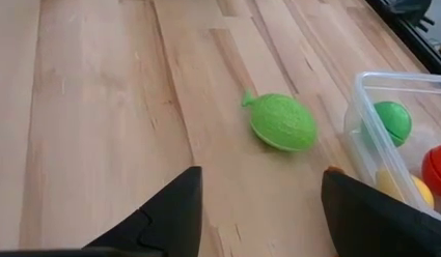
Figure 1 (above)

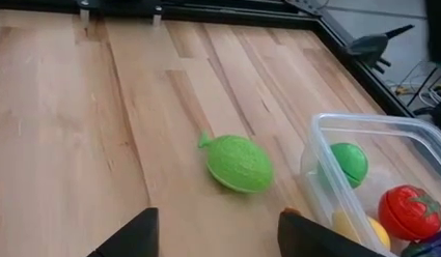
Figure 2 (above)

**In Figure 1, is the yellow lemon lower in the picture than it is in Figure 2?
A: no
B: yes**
A: no

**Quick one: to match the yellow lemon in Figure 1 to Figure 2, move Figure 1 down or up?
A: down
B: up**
A: down

